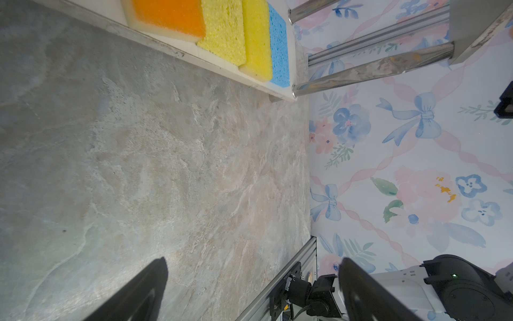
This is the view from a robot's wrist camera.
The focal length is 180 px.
(1) Please report the distance between the lens and the yellow sponge at (223, 40). Give it in inches. Just the number.
Solution: 8.6
(2) Please report the distance between the lens and the orange sponge at (170, 18). Give it in inches. Just the number.
Solution: 6.3
(3) What up/down adjustment of the end effector, in its own frame, centers it on the yellow sponge at (223, 40) (inches)?
Solution: 4.6 up
